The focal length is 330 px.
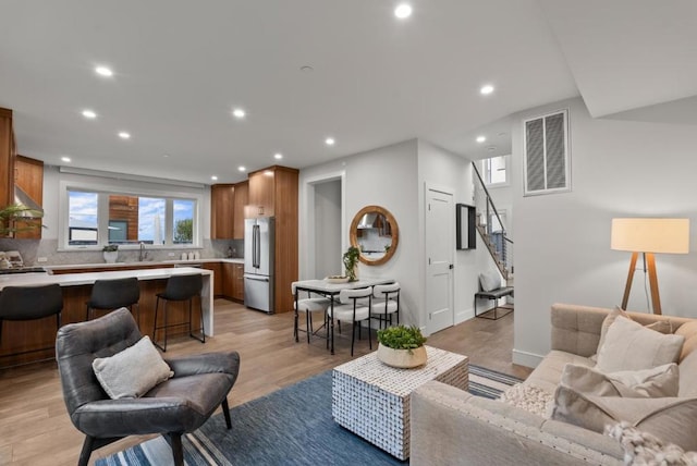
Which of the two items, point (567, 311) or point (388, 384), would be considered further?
point (567, 311)

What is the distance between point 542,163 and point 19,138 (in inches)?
261

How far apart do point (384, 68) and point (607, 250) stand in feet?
8.78

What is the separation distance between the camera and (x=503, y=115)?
12.3 ft

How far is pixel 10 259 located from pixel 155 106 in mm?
4188

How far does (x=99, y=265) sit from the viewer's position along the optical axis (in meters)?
6.07

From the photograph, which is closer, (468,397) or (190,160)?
(468,397)

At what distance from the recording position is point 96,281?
3.61 metres

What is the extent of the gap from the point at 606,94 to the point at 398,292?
10.0 ft

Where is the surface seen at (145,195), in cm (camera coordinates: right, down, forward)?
(-440, -81, 717)

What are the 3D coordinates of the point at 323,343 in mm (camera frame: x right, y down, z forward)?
(-318, 1436, 4305)

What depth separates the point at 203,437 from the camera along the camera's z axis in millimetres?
2268

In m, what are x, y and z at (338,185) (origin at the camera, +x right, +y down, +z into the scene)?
(-0.21, -0.98, 6.84)

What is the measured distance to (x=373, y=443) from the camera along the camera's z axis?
2.12 m

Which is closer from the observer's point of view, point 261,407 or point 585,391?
point 585,391

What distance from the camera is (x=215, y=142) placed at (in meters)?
4.75

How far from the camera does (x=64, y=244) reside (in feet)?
20.2

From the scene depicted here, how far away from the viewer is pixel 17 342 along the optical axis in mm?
3541

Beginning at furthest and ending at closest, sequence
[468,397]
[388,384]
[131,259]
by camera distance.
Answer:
[131,259] > [388,384] > [468,397]

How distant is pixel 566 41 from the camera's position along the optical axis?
202cm

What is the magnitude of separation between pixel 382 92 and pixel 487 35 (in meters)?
1.09

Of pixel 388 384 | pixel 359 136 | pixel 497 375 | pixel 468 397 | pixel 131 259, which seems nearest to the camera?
pixel 468 397

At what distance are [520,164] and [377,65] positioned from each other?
199cm
